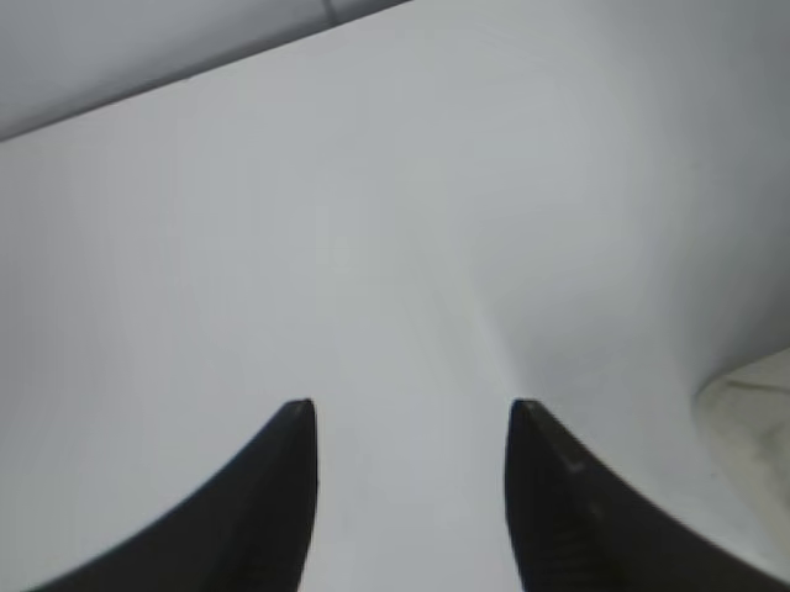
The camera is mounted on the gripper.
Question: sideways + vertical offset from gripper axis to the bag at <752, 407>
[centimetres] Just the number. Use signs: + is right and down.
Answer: [+21.9, +13.9]

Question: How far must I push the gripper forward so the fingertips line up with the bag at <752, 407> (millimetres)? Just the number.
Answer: 230

